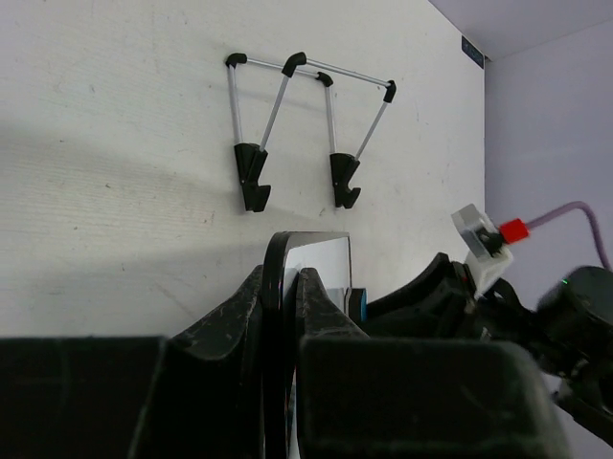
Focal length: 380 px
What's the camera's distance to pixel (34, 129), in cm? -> 28.3 centimetres, roughly.
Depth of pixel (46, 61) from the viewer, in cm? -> Roughly 28.8 centimetres from the viewpoint.
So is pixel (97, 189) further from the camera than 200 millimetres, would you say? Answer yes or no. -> Yes.
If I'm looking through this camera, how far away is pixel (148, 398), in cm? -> Pixel (148, 398) sits about 3.1 centimetres away.
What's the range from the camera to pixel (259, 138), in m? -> It's about 0.422 metres away.
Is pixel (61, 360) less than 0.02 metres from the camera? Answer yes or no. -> No.
